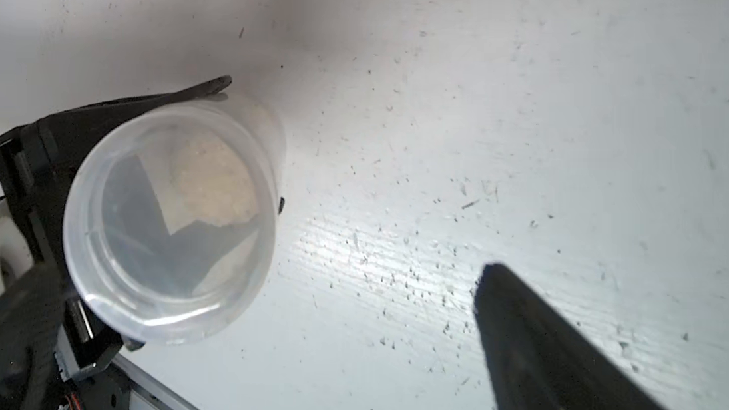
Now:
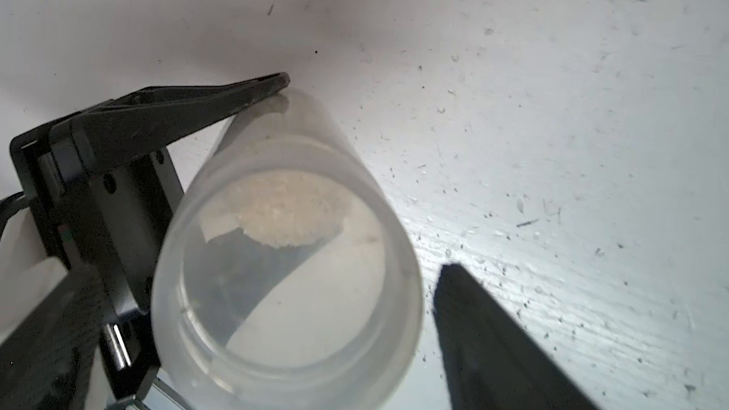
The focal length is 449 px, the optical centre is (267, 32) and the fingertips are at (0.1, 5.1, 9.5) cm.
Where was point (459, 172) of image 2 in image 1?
[409, 163]
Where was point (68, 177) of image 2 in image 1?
[37, 169]
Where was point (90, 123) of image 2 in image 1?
[54, 121]
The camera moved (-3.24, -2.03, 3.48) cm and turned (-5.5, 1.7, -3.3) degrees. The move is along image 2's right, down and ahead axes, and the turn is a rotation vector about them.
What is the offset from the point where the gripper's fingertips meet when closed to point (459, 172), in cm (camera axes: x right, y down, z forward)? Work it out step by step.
Match in image 1: (409, 163)
Lens distortion: small
With the camera's turn undone = (409, 163) rotated by (5.5, -1.7, 3.3) degrees = (385, 124)
Shift in x = 385 - 459 = -74 px
Pixels from centre = 385 - 267 = 118 px
Depth = (focal length × move right - pixels from centre × move ahead) / shift = (449 × (-3.24) - 118 × 3.48) / (-74) = (-1454.76 - 410.64) / (-74) = -1865.4 / (-74) = 25.2 cm
Right of the camera ≈ 10.8 cm
Down from the camera ≈ 7.4 cm
Offset = (right, down, depth) - fingertips = (10.8, 7.4, 25.2) - (0.1, 5.1, 9.5) = (10.7, 2.3, 15.7) cm
Is that point where the fingertips would close? no
